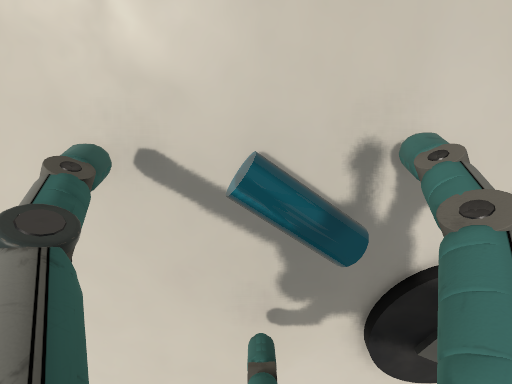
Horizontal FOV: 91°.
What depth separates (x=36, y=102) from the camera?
16.3cm

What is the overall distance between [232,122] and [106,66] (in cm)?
8.4

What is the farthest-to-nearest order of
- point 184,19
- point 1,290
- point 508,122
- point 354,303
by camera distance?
point 354,303, point 508,122, point 184,19, point 1,290

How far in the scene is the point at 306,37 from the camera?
15.0cm

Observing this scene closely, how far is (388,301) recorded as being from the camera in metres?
0.228

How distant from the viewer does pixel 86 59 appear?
0.153 meters

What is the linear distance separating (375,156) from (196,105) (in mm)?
131

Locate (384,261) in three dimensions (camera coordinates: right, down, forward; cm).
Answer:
(11.3, 6.1, 22.0)

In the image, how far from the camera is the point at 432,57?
155mm

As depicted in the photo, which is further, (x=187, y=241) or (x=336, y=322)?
(x=336, y=322)

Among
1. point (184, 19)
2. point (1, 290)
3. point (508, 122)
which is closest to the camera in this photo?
point (1, 290)

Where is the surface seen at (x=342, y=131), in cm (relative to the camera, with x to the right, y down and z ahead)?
(6.0, -4.2, 17.3)

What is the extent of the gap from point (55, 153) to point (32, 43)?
68 mm

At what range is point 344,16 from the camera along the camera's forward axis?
146 millimetres

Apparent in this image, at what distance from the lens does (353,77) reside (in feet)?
0.521

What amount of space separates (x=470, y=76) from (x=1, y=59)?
0.293m

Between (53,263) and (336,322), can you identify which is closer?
(53,263)

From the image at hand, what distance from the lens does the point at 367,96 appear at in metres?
0.164

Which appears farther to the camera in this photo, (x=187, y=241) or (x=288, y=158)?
(x=187, y=241)

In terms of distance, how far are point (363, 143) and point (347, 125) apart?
0.060 ft

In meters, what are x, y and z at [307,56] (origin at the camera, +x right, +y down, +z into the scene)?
(0.032, -0.084, 0.154)

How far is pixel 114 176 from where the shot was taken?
18.4 cm

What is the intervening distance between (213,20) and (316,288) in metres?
0.224
